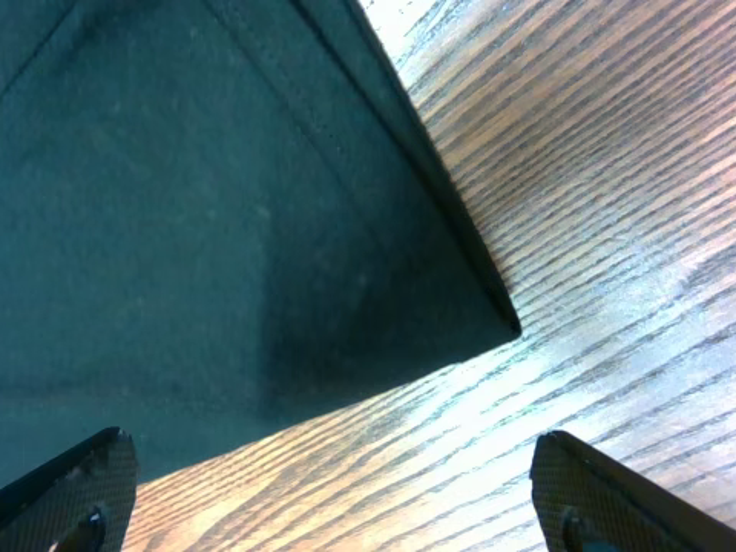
Approach-axis distance from fingertips to the grey garment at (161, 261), please. No need to be exact. 75 millimeters along the approach axis.
If I want the fingers aimed exactly at the grey garment, how do I shift them without going forward? No need to be exact. It needs 56 millimeters to the left and 8 millimeters up.
